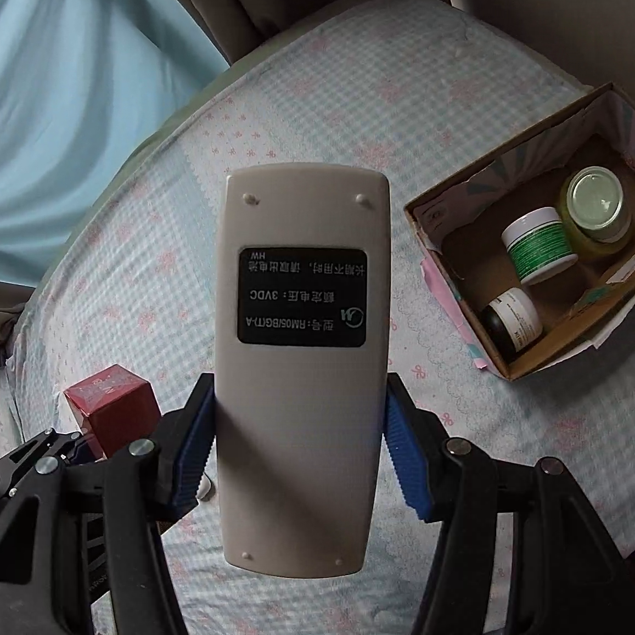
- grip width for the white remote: 5.3 centimetres
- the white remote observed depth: 10.0 centimetres
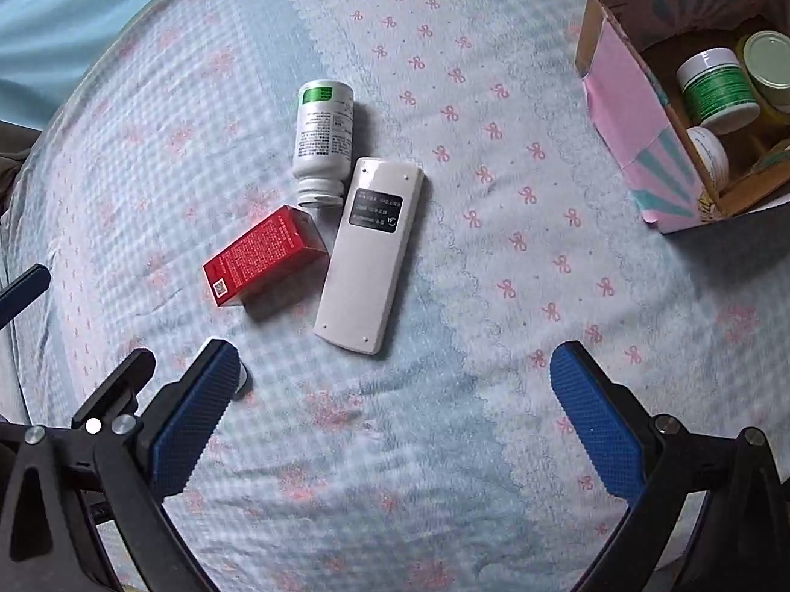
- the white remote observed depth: 29.1 centimetres
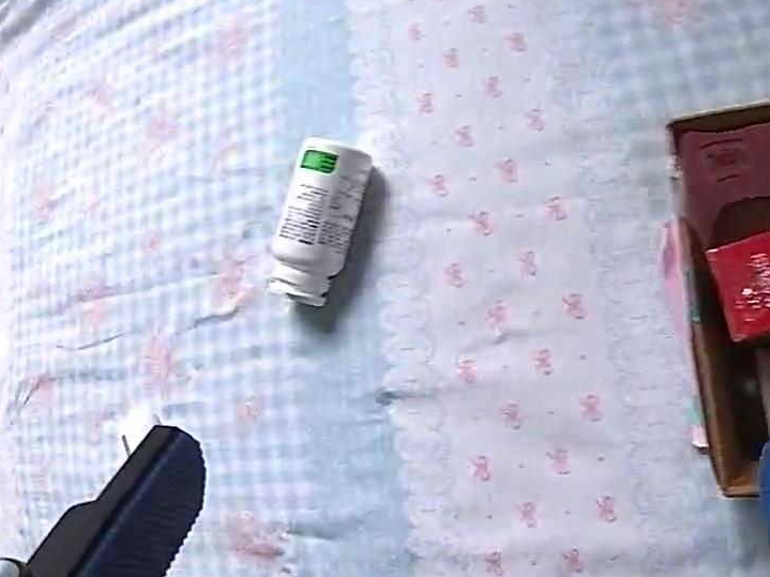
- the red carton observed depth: 25.8 centimetres
